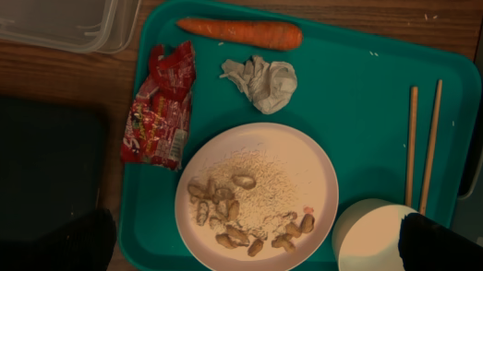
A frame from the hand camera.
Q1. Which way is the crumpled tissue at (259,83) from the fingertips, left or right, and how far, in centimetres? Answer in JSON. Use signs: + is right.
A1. {"right_cm": 0.2}

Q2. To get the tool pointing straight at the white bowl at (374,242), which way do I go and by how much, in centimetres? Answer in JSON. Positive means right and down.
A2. {"right_cm": 15.3, "down_cm": 24.7}

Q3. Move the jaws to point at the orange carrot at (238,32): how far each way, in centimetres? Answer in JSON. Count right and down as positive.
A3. {"right_cm": -2.0, "down_cm": -1.7}

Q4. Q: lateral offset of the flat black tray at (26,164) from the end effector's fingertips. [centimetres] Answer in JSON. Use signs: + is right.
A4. {"right_cm": -23.2}

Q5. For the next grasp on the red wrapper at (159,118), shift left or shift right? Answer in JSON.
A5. {"answer": "left"}

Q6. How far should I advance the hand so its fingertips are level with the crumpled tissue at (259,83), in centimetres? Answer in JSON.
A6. {"answer_cm": 21.9}

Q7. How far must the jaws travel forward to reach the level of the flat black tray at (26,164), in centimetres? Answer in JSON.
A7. {"answer_cm": 17.5}

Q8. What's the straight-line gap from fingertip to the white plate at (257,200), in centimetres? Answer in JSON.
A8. {"answer_cm": 25.1}

